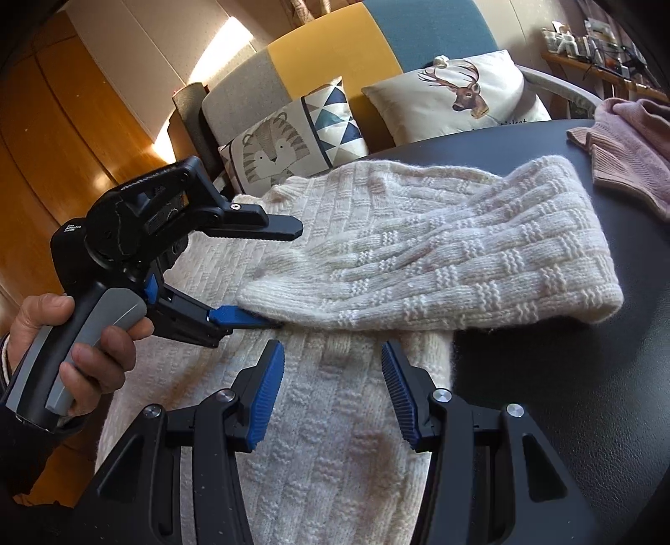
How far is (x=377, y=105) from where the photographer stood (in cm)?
61.5

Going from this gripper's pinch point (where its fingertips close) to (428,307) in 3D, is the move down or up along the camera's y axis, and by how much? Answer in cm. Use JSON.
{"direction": "up", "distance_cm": 2.3}

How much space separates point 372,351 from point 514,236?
0.10 metres

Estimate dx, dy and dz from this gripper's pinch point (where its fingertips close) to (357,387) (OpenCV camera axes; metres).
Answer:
(0.014, 0.022, 0.001)

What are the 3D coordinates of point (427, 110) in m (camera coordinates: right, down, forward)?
(0.250, -0.433, 0.524)

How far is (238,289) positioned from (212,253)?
0.419ft

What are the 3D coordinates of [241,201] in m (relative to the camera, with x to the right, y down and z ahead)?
(-0.138, -0.121, 0.372)

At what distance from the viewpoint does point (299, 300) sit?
180 mm

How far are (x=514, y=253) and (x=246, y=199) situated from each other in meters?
0.38

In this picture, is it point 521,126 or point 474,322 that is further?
point 521,126

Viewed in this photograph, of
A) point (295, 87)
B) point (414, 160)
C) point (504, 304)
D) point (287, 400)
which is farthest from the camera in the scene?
point (295, 87)

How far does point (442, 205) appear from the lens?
19.8 cm

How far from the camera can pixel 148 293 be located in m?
0.14

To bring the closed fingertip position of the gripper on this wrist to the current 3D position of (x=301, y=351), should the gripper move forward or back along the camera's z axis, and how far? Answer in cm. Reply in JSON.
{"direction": "forward", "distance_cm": 3.6}

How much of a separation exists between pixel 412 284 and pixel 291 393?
96 millimetres

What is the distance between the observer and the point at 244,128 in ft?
2.65

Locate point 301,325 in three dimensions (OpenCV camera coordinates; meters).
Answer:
(-0.021, 0.033, 0.179)

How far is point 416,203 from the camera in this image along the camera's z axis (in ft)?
0.70

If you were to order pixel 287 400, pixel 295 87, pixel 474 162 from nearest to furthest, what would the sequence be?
pixel 287 400, pixel 474 162, pixel 295 87

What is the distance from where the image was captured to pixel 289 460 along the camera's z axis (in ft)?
0.38

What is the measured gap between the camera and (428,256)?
14.2 centimetres

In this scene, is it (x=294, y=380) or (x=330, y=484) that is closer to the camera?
(x=330, y=484)

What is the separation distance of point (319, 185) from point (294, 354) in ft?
0.72

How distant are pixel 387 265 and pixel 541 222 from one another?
10.2 centimetres

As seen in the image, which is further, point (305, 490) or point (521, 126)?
point (521, 126)

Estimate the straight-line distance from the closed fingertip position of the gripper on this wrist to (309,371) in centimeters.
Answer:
3.3

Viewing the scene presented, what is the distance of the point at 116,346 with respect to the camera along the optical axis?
0.11 metres
